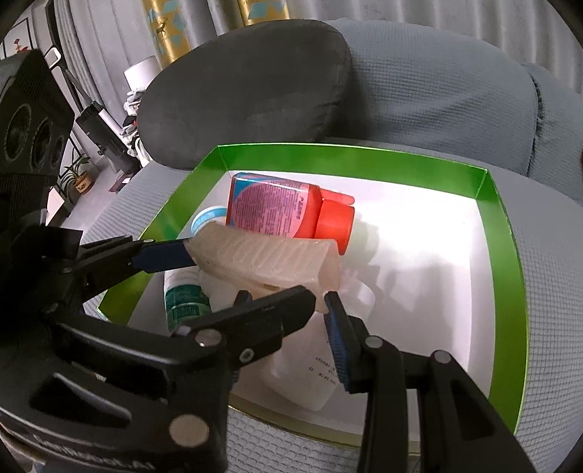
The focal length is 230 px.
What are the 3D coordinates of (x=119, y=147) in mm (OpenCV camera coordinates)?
(-922, -485, 939)

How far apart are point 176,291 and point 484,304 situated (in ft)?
0.763

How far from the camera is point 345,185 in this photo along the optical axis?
0.695ft

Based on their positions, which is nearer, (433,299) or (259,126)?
(433,299)

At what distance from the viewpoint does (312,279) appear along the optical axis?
0.300 feet

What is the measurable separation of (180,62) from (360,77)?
0.325m

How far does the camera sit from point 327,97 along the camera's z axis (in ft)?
0.653

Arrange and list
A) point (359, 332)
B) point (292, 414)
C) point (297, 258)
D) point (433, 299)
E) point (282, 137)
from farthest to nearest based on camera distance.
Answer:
point (282, 137) > point (433, 299) > point (292, 414) > point (297, 258) > point (359, 332)

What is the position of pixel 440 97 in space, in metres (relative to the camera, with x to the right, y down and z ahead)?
(0.236, -0.222, 0.265)

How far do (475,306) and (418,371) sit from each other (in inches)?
4.98

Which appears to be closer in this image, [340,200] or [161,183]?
[340,200]

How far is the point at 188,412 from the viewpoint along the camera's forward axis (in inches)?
1.33

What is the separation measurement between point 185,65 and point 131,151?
440 millimetres

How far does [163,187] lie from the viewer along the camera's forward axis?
0.332 m

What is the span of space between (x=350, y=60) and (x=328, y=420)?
0.329 metres

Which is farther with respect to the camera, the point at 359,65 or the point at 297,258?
the point at 359,65

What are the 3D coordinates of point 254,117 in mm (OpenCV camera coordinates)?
(-41, -136, 240)

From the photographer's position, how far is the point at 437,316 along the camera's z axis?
0.485ft

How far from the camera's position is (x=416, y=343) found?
139 mm

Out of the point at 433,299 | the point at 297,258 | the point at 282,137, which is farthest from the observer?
the point at 282,137

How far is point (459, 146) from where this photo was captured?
0.297 meters

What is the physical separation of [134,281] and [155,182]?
0.256 metres

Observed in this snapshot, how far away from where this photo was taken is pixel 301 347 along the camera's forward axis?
0.114m
